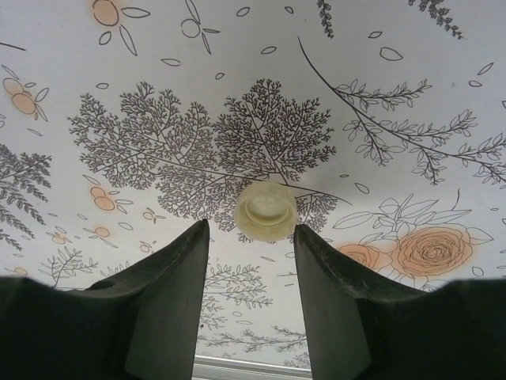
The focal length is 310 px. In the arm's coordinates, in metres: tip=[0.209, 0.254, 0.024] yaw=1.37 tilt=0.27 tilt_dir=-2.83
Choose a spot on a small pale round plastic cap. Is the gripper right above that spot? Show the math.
Small pale round plastic cap: at (266, 210)
Where the gripper would land: (253, 217)
Error right in the picture ≈ 0.006 m
Error up in the picture ≈ 0.004 m
Picture right, in the arm's axes = (cos(yaw), sin(yaw)) = (cos(1.37), sin(1.37)) = (0.199, 0.980)
Picture up, in the arm's axes = (-sin(yaw), cos(yaw)) = (-0.980, 0.199)
Move = error right × picture right + error up × picture up = 0.006 × (0.199, 0.980) + 0.004 × (-0.980, 0.199) = (-0.003, 0.007) m
Goal = tip + move = (0.209, 0.254) + (-0.003, 0.007) = (0.206, 0.261) m
Distance to move = √((-0.003)² + 0.007²) = 0.008 m
Lined up (within 0.02 m)? 0.008 < 0.02, so yes
